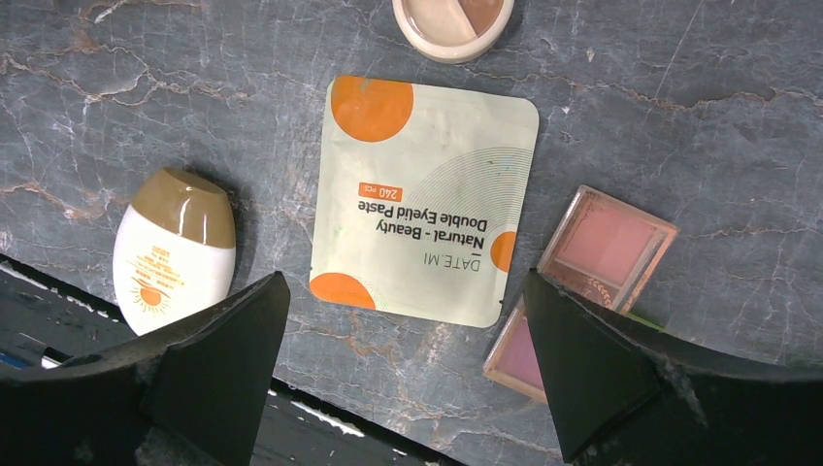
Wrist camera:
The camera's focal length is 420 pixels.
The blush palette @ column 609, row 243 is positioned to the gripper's right.
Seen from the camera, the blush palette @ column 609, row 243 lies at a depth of 19 centimeters.
